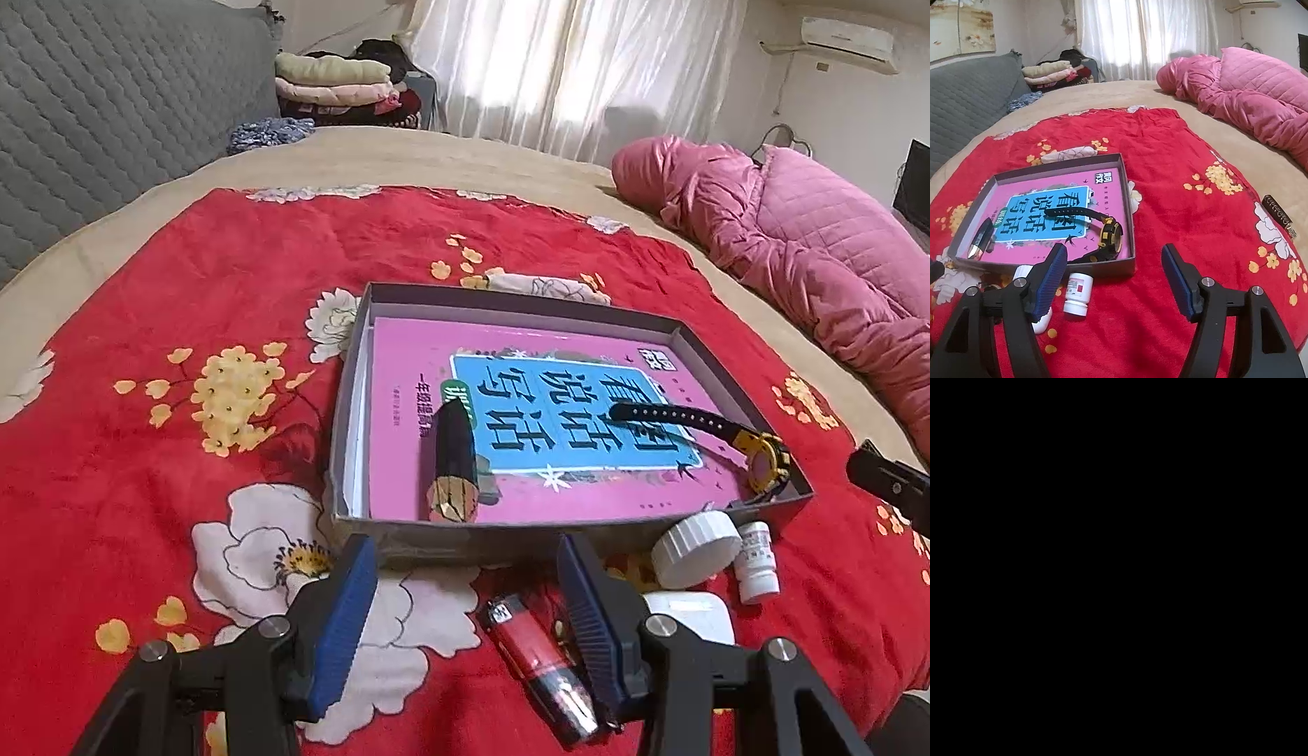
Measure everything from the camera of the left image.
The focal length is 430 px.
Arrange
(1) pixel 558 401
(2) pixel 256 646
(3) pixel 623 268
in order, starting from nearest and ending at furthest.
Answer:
1. (2) pixel 256 646
2. (1) pixel 558 401
3. (3) pixel 623 268

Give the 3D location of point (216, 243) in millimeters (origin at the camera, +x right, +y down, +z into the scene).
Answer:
(-289, -167, 426)

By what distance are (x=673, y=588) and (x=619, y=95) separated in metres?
3.108

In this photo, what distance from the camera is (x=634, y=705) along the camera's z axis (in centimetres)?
5.5

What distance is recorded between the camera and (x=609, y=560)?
0.675 feet

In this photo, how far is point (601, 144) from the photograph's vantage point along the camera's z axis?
2534 millimetres

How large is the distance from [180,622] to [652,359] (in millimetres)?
399

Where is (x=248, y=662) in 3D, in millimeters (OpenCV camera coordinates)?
(-40, 49, 57)

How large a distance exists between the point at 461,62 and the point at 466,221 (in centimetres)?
239.0

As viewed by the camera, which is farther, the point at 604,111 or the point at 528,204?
the point at 604,111

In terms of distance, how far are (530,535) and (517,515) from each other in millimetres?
34

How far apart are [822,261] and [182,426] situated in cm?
99.9

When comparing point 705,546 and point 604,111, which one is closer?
point 705,546

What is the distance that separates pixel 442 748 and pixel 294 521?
0.391 ft

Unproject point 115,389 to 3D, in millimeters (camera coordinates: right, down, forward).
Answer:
(-232, -2, 216)

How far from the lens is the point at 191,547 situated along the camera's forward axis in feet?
0.514

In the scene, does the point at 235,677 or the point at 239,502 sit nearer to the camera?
the point at 235,677

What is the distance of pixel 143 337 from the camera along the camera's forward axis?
0.263 meters

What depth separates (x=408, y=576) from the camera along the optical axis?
0.581 feet

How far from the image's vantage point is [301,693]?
5.6 cm

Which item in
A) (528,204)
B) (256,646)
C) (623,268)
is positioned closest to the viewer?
(256,646)

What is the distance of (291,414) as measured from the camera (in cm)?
24.4

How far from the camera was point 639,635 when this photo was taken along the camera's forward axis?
68mm
